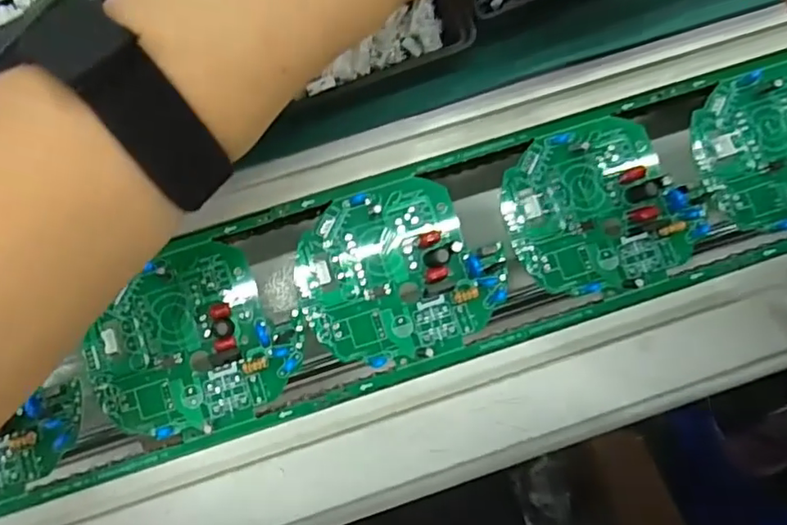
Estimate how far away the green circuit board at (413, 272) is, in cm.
27.0
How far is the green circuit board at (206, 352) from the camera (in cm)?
26.3
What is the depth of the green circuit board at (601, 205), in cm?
27.8
